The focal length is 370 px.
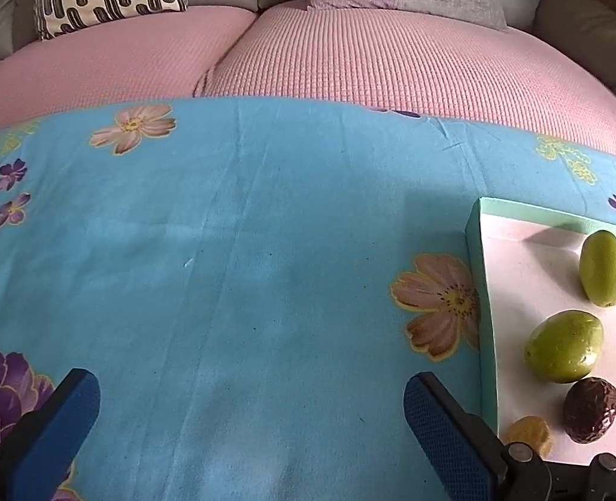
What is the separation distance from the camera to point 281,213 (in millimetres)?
246

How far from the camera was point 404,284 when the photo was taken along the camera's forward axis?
0.214 meters

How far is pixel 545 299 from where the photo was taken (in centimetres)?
20.3

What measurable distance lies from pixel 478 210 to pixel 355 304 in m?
0.097

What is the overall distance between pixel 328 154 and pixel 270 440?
21.3 centimetres

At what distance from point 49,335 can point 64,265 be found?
5.5cm

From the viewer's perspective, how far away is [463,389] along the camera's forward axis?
17.2 cm

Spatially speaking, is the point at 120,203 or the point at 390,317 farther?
the point at 120,203

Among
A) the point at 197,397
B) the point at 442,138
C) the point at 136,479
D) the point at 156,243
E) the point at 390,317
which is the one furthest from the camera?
the point at 442,138

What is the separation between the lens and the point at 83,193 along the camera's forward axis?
0.836 feet

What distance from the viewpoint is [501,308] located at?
0.199 meters

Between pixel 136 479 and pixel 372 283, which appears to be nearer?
pixel 136 479

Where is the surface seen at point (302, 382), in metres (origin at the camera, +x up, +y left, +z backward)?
(-0.065, 0.002, -0.173)

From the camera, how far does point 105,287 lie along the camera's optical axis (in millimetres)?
203

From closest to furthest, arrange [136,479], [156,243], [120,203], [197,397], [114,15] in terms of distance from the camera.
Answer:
[136,479] → [197,397] → [156,243] → [120,203] → [114,15]

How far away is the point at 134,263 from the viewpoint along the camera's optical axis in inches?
8.49

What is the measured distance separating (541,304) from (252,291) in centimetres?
18.4

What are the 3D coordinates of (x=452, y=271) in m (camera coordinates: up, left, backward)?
(-0.012, -0.093, -0.222)

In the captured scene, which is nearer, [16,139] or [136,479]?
[136,479]

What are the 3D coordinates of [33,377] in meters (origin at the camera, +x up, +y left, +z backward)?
(-0.073, 0.154, -0.157)

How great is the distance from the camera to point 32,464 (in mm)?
54

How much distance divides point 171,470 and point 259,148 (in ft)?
0.785

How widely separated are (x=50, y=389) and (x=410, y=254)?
229 millimetres
